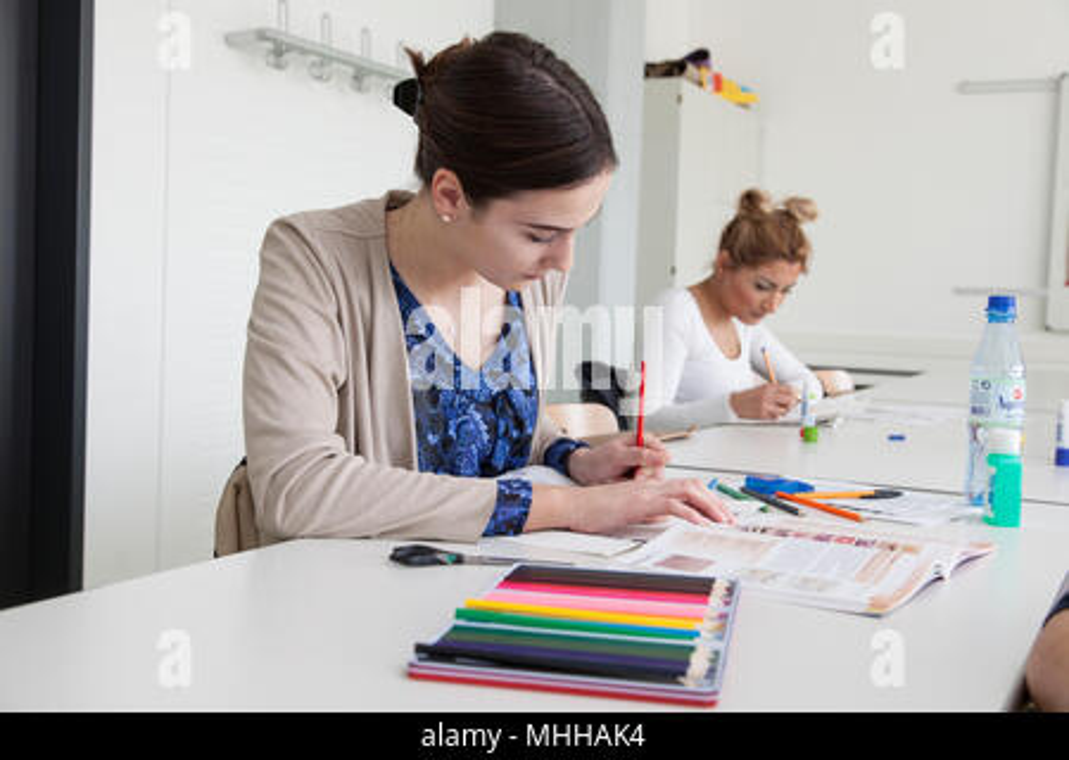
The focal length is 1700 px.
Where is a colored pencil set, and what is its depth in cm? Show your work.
Pixel: (590, 635)
Edges: (416, 644), (730, 630)
Span in the image = √((730 - 416)² + (644 - 630)²) = 314 px
True span ≈ 22.2 cm
Depth = focal length · true span / span in the image = 1700 · 22.2 / 314 = 120.2 cm
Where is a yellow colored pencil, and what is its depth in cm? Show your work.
Pixel: (578, 613)
Edges: (464, 604), (699, 623)
Span in the image = √((699 - 464)² + (623 - 604)²) = 236 px
True span ≈ 17.5 cm
Depth = focal length · true span / span in the image = 1700 · 17.5 / 236 = 126.1 cm
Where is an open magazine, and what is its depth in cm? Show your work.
Pixel: (811, 561)
Edges: (625, 556), (991, 552)
Span in the image = √((991 - 625)² + (556 - 552)²) = 366 px
True span ≈ 32.1 cm
Depth = focal length · true span / span in the image = 1700 · 32.1 / 366 = 149.1 cm
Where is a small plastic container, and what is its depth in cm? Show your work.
Pixel: (1003, 478)
Edges: (1003, 526), (1006, 428)
Span in the image = √((1006 - 1003)² + (526 - 428)²) = 98 px
True span ≈ 9.7 cm
Depth = focal length · true span / span in the image = 1700 · 9.7 / 98 = 168.3 cm
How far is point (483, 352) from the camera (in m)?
1.930
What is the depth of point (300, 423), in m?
1.617
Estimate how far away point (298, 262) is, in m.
1.710
